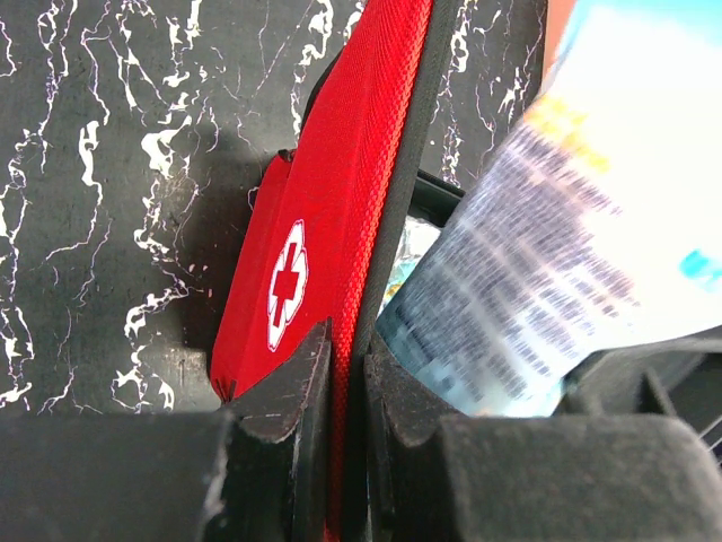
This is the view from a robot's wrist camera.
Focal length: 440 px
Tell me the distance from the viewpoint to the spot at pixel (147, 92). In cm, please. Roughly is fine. approximately 37 centimetres
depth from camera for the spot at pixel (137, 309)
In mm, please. approximately 384 millimetres
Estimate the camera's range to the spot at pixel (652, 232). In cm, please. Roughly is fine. approximately 9 centimetres
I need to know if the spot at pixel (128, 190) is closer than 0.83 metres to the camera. yes
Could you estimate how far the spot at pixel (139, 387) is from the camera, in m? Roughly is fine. approximately 0.39 metres
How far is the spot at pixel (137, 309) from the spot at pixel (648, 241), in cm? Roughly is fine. approximately 39 centimetres
